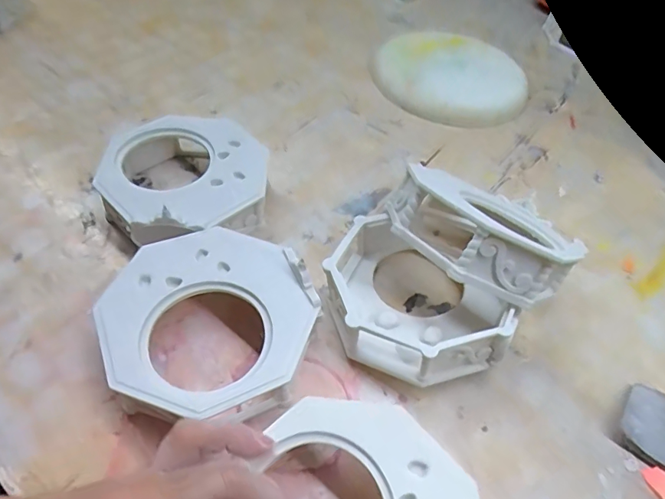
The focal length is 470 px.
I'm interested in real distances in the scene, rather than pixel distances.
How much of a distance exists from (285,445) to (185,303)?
12.3 cm

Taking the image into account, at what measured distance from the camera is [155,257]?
11.25 inches

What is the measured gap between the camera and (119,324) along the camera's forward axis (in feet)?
0.824

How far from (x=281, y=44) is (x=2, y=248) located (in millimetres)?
356

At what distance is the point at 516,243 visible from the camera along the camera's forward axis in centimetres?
25.4

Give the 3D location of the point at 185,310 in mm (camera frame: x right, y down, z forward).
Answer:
(-95, 39, 301)

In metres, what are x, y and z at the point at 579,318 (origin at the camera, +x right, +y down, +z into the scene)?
(0.174, 0.049, 0.328)

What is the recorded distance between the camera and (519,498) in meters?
0.253

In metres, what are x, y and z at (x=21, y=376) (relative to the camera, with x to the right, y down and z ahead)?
(-0.176, 0.072, 0.263)

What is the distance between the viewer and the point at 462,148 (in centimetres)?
44.3

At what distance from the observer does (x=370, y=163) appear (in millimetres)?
416

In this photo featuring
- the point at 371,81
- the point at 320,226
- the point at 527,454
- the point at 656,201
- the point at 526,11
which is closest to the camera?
the point at 527,454

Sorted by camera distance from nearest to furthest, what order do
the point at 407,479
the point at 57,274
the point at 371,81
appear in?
the point at 407,479 < the point at 57,274 < the point at 371,81

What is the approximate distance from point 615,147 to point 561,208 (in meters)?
0.119

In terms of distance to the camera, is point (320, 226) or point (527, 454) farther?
point (320, 226)

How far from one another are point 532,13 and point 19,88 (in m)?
0.623

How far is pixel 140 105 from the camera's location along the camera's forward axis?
419mm

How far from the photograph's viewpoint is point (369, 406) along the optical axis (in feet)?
0.783

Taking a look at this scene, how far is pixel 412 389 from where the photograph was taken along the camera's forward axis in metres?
0.284

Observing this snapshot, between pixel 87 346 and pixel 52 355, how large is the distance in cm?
2.0

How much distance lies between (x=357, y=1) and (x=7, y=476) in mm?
616

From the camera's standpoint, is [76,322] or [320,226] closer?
[76,322]

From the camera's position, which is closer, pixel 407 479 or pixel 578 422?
pixel 407 479
